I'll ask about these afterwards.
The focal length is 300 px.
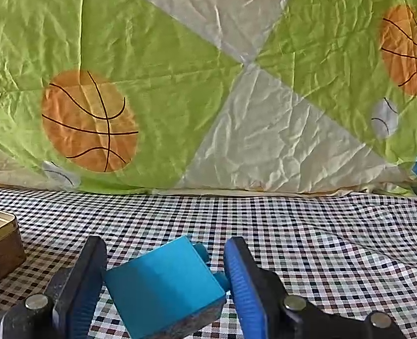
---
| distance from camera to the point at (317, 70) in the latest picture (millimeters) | 422 |
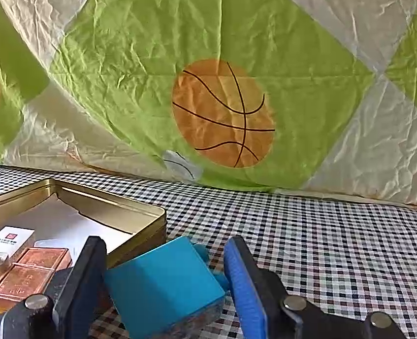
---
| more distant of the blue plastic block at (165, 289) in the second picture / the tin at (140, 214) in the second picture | tin |
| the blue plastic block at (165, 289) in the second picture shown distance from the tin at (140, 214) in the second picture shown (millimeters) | 229 |
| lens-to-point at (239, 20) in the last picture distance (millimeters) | 393 |
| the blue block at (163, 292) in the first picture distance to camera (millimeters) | 99 |
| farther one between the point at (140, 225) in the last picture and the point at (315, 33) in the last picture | point at (315, 33) in the last picture |
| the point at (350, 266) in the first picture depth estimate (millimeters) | 298 |
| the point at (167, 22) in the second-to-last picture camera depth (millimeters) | 389 |
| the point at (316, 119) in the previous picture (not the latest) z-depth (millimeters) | 441 |
